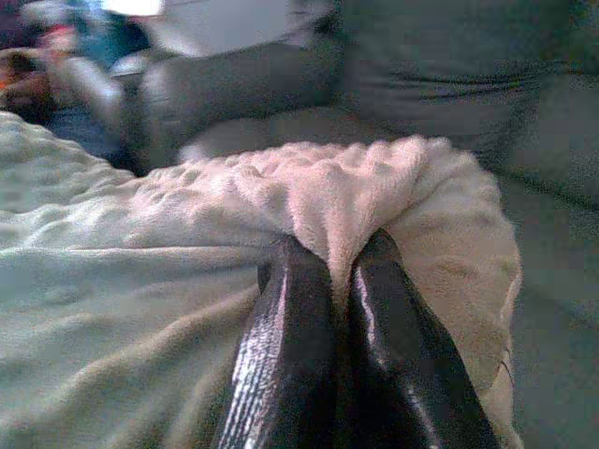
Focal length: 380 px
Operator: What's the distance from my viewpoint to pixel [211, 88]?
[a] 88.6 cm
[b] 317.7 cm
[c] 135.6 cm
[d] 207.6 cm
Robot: a
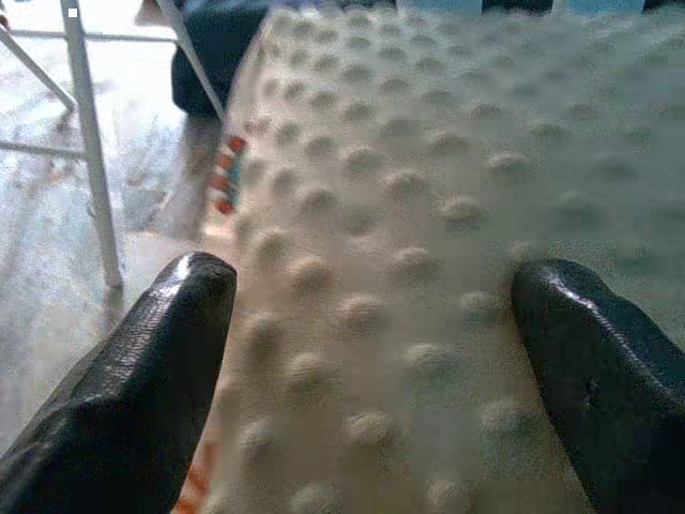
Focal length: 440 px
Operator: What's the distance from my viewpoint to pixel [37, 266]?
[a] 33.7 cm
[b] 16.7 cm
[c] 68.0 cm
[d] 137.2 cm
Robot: c
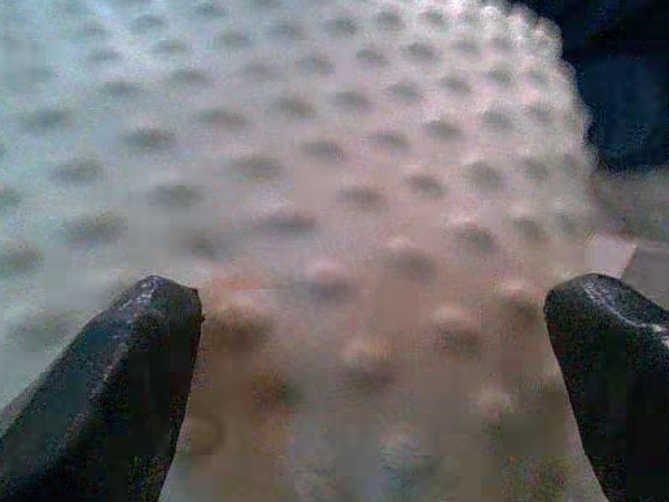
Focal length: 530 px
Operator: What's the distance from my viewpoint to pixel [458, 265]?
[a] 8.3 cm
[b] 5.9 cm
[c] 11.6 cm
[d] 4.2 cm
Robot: c
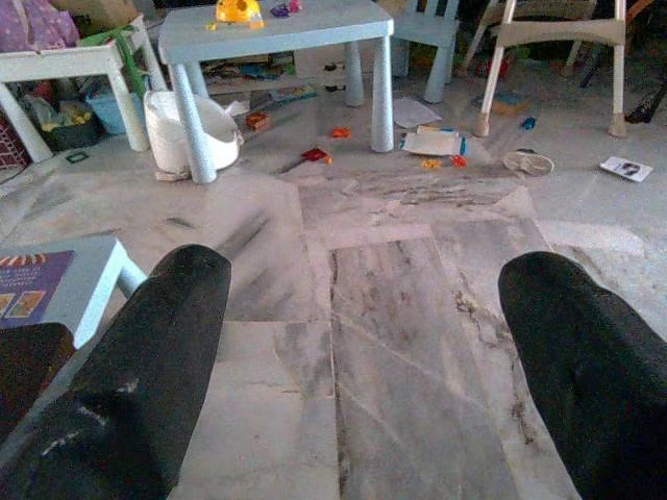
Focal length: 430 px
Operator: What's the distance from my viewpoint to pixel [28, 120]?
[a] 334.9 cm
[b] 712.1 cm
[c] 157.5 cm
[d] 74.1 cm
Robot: c
